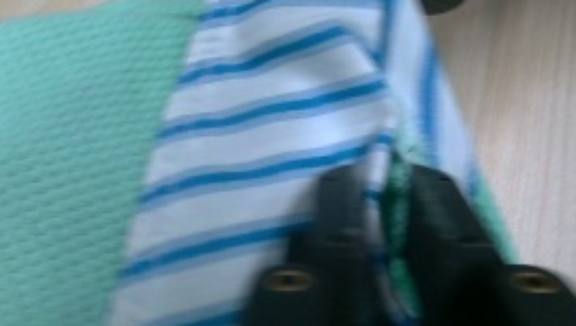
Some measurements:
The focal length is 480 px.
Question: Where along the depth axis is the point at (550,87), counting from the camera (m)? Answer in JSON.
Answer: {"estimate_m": 0.149}

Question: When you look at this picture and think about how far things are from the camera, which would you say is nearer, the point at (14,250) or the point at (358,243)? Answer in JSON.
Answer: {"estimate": "point at (358,243)"}

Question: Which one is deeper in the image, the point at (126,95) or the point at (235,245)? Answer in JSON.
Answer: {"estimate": "point at (126,95)"}

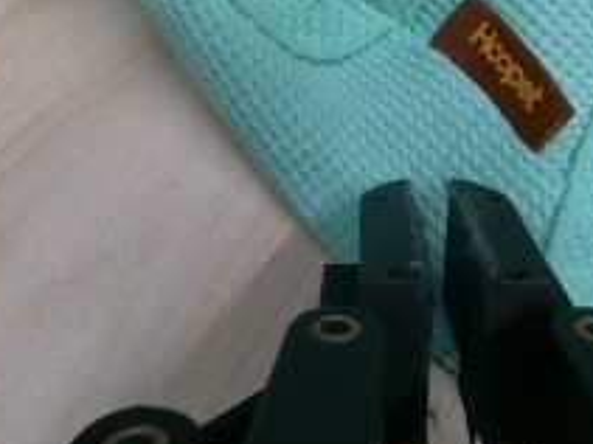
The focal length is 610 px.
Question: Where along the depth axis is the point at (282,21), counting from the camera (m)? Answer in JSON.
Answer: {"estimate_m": 0.101}

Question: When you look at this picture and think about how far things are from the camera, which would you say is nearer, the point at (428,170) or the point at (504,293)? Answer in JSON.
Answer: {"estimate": "point at (504,293)"}

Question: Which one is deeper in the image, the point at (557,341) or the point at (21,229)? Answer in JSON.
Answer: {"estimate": "point at (21,229)"}

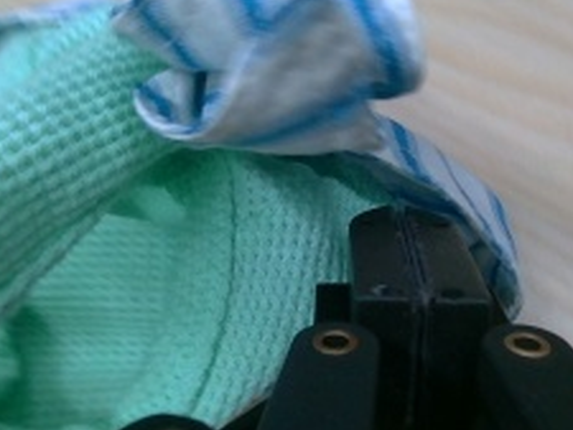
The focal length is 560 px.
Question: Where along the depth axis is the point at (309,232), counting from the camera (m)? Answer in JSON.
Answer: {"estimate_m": 0.096}

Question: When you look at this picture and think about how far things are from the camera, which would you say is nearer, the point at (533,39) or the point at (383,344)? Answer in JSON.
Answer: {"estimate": "point at (383,344)"}

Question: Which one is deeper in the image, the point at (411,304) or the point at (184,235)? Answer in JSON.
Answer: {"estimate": "point at (184,235)"}

